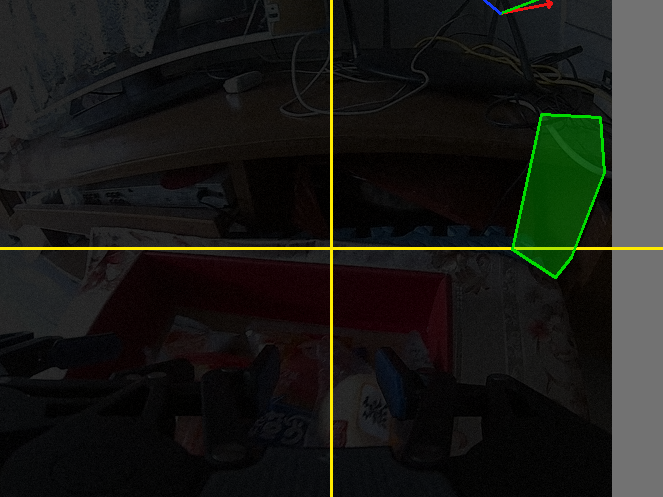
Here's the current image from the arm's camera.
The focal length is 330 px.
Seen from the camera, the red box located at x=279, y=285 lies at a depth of 10.9 inches.
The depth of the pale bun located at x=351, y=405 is 6.8 inches.
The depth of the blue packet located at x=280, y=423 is 7.5 inches.
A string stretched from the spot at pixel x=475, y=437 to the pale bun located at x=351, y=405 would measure 4.3 inches.
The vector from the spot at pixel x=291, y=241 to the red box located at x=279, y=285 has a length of 3.3 inches.
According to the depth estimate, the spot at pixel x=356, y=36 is 17.0 inches from the camera.
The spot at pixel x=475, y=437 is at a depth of 7.6 inches.
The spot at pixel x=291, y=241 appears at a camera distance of 13.8 inches.
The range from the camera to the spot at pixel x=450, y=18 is 17.0 inches.
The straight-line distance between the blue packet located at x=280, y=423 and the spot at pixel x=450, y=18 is 24.4 inches.
